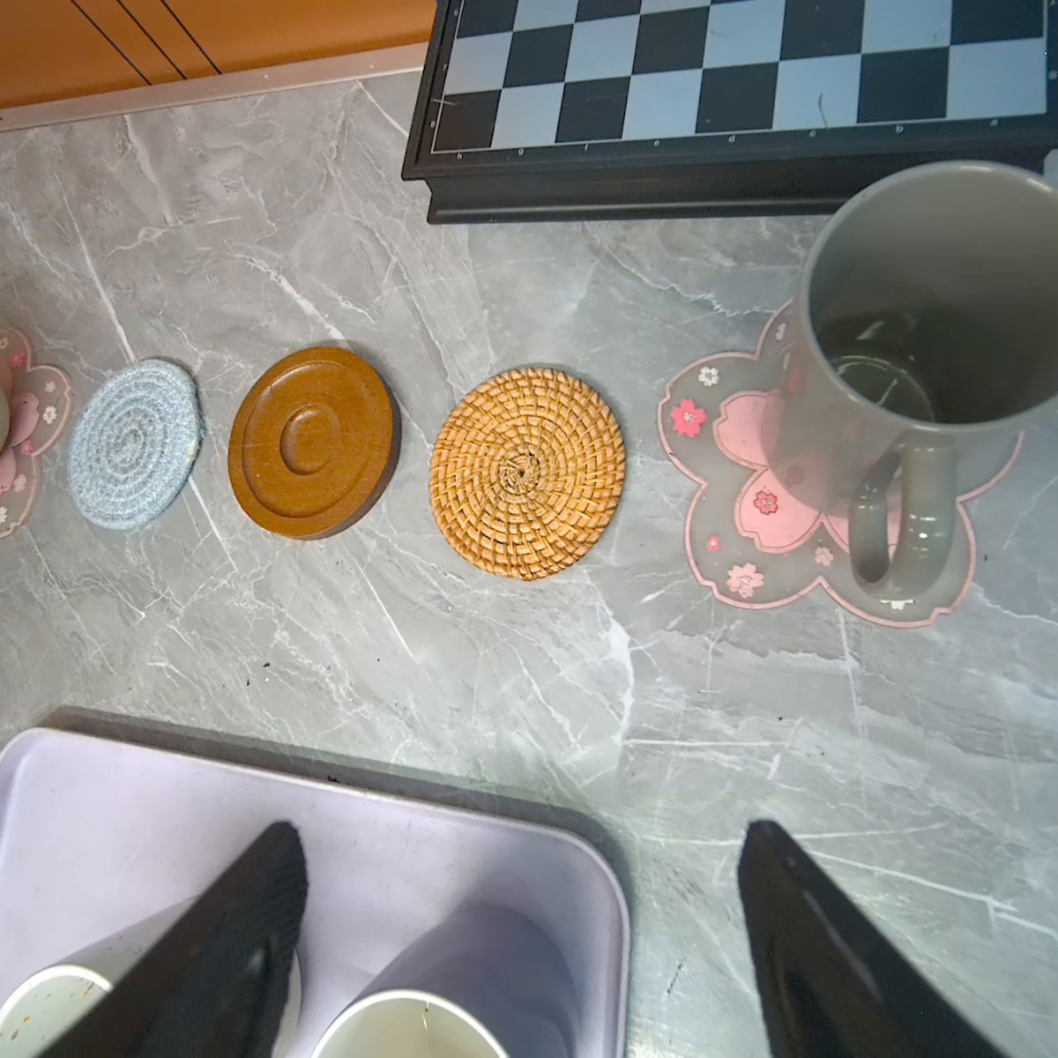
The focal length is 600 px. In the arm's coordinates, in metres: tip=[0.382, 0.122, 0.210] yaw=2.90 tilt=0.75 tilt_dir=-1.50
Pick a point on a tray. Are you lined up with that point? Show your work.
Tray: pixel (106, 826)
Where the gripper would land if it went straight down: (631, 728)
Offset right in the image ≈ -0.301 m
Offset up in the image ≈ -0.055 m
Image right, in the arm's axes = (cos(yaw), sin(yaw)) = (cos(2.90), sin(2.90)) = (-0.971, 0.239)
Image up, in the arm's axes = (-sin(yaw), cos(yaw)) = (-0.239, -0.971)
Move = offset right × image right + offset up × image up = -0.301 × (-0.971, 0.239) + (-0.055) × (-0.239, -0.971) = (0.305, -0.019) m
Target = tip + move = (0.382, 0.122) + (0.305, -0.019) = (0.687, 0.103) m
Length of the move = √(0.305² + (-0.019)²) = 0.306 m
Lined up (within 0.02 m)? 0.306 ≥ 0.02, so no
